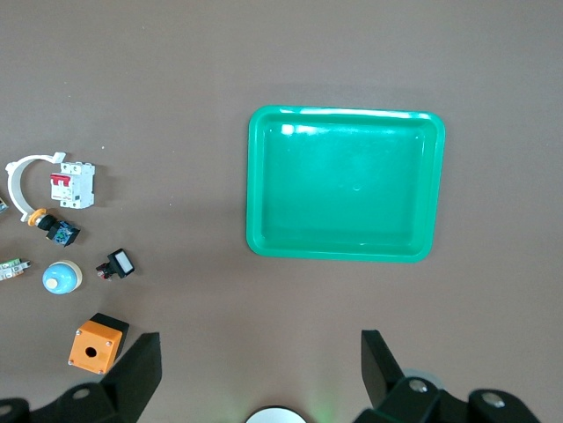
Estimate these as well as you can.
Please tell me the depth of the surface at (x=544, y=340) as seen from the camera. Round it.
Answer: 66cm
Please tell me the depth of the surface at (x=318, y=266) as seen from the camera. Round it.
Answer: 64cm
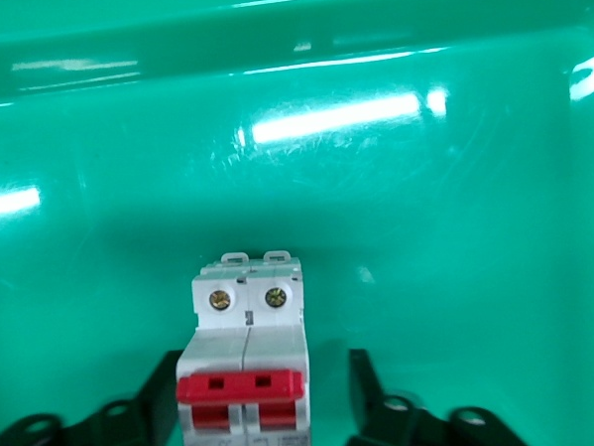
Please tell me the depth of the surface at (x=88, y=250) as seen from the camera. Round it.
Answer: 16cm
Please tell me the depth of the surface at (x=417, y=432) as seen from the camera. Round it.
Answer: 10cm
